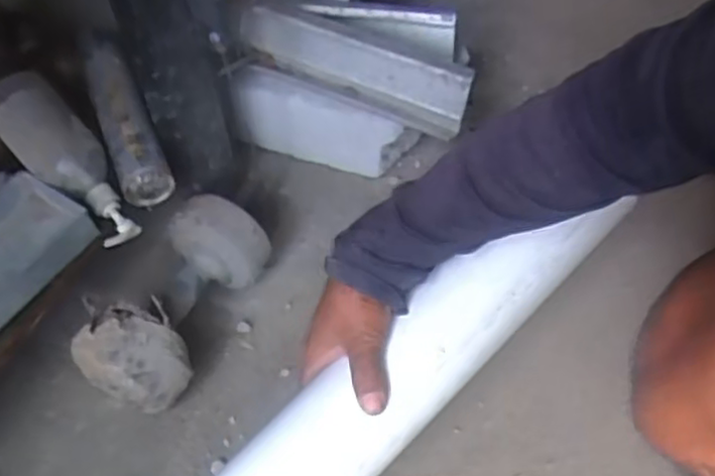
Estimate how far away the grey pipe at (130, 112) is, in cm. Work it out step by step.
Opposite edges: (88, 34), (157, 205)
True size ≈ 20.1 cm
Size in pixels = √((157 - 88)² + (205 - 34)²) = 184 px
Focal length ≈ 700 px
Depth = focal length · true size / size in pixels = 700 · 20.1 / 184 = 76.5 cm
